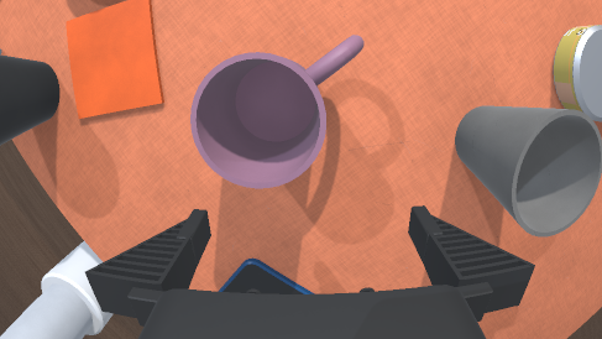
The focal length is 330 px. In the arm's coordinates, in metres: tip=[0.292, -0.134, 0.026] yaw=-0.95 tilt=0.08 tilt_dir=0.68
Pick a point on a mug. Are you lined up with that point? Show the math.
Mug: pixel (265, 115)
Going straight down, the gripper lands at: (309, 164)
Offset right in the image ≈ -0.032 m
Offset up in the image ≈ 0.040 m
Image right, in the arm's axes = (cos(yaw), sin(yaw)) = (cos(-0.95), sin(-0.95)) = (0.582, -0.813)
Image up, in the arm's axes = (-sin(yaw), cos(yaw)) = (0.813, 0.582)
Move = offset right × image right + offset up × image up = -0.032 × (0.582, -0.813) + 0.040 × (0.813, 0.582) = (0.014, 0.049) m
Target = tip + move = (0.292, -0.134) + (0.014, 0.049) = (0.306, -0.085) m
Distance to move = √(0.014² + 0.049²) = 0.051 m
Lined up (within 0.02 m)? 0.051 ≥ 0.02, so no
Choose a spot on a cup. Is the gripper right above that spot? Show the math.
Cup: pixel (546, 165)
Going straight down, the gripper lands at: (309, 164)
Offset right in the image ≈ 0.172 m
Offset up in the image ≈ 0.011 m
Image right, in the arm's axes = (cos(yaw), sin(yaw)) = (cos(-0.95), sin(-0.95)) = (0.582, -0.813)
Image up, in the arm's axes = (-sin(yaw), cos(yaw)) = (0.813, 0.582)
Move = offset right × image right + offset up × image up = 0.172 × (0.582, -0.813) + 0.011 × (0.813, 0.582) = (0.109, -0.133) m
Target = tip + move = (0.292, -0.134) + (0.109, -0.133) = (0.401, -0.267) m
Distance to move = √(0.109² + (-0.133)²) = 0.172 m
Lined up (within 0.02 m)? 0.172 ≥ 0.02, so no
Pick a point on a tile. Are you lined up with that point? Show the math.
Tile: pixel (114, 58)
Going straight down, the gripper lands at: (309, 164)
Offset right in the image ≈ -0.155 m
Offset up in the image ≈ 0.090 m
Image right, in the arm's axes = (cos(yaw), sin(yaw)) = (cos(-0.95), sin(-0.95)) = (0.582, -0.813)
Image up, in the arm's axes = (-sin(yaw), cos(yaw)) = (0.813, 0.582)
Move = offset right × image right + offset up × image up = -0.155 × (0.582, -0.813) + 0.090 × (0.813, 0.582) = (-0.017, 0.178) m
Target = tip + move = (0.292, -0.134) + (-0.017, 0.178) = (0.275, 0.044) m
Distance to move = √((-0.017)² + 0.178²) = 0.179 m
Lined up (within 0.02 m)? 0.179 ≥ 0.02, so no
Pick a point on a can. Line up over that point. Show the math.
Can: pixel (591, 71)
Going straight down, the gripper lands at: (309, 164)
Offset right in the image ≈ 0.236 m
Offset up in the image ≈ 0.082 m
Image right, in the arm's axes = (cos(yaw), sin(yaw)) = (cos(-0.95), sin(-0.95)) = (0.582, -0.813)
Image up, in the arm's axes = (-sin(yaw), cos(yaw)) = (0.813, 0.582)
Move = offset right × image right + offset up × image up = 0.236 × (0.582, -0.813) + 0.082 × (0.813, 0.582) = (0.204, -0.144) m
Target = tip + move = (0.292, -0.134) + (0.204, -0.144) = (0.496, -0.278) m
Distance to move = √(0.204² + (-0.144)²) = 0.250 m
Lined up to begin with (within 0.02 m)? 0.250 ≥ 0.02, so no
